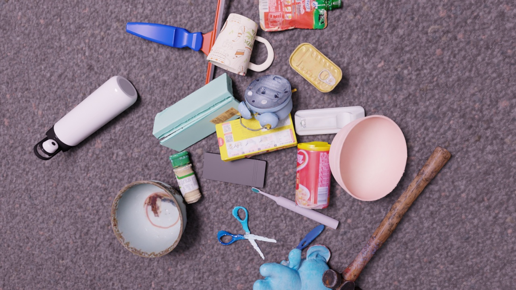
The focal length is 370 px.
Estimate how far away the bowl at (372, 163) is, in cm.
67.6
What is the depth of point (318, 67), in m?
0.67
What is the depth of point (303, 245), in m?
0.76
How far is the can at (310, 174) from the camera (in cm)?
71.4
